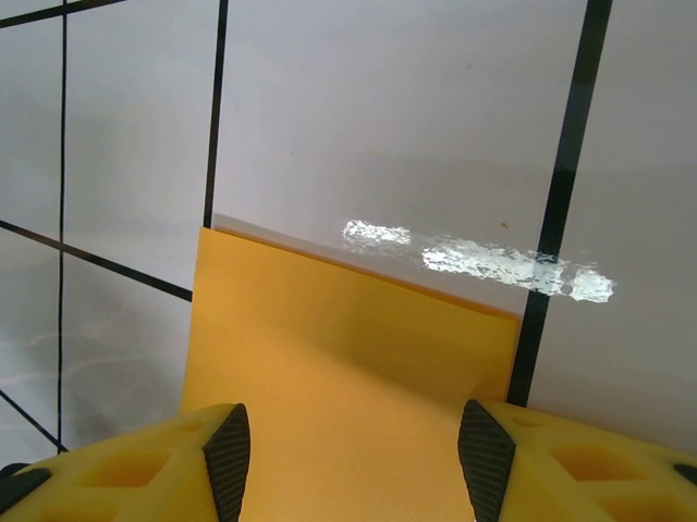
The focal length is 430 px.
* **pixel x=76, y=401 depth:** 0.197 m
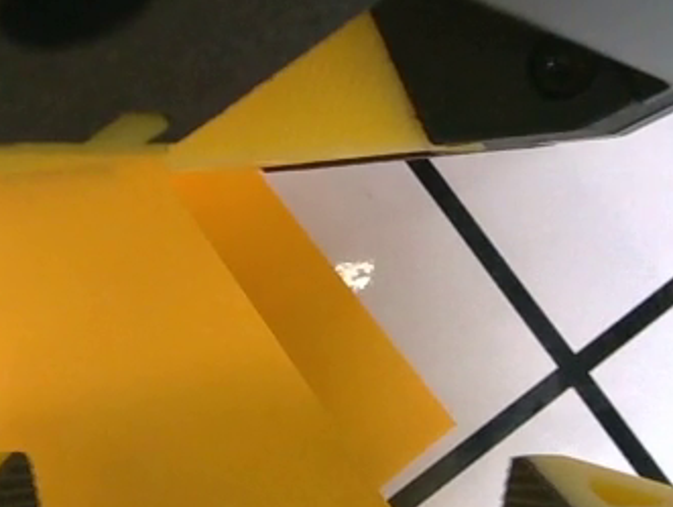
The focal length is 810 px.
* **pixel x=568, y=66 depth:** 0.071 m
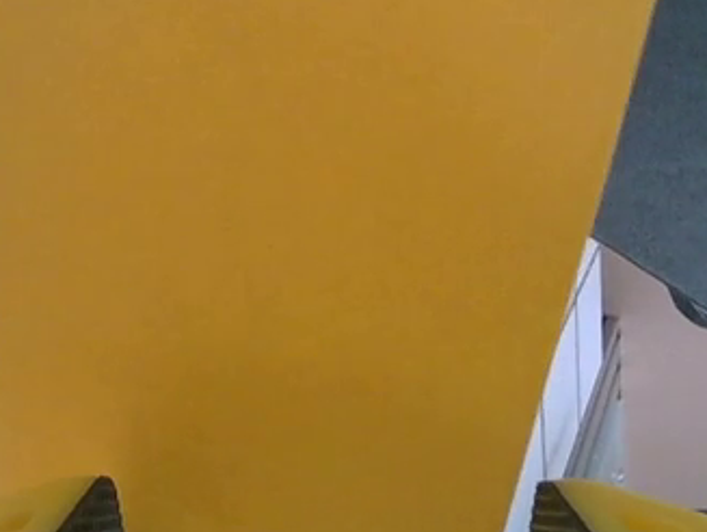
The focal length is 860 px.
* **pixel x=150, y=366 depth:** 0.097 m
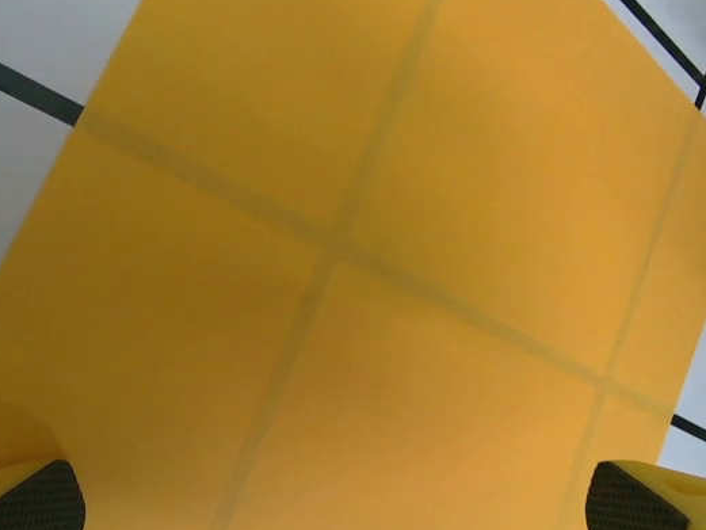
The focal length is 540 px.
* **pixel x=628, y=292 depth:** 0.163 m
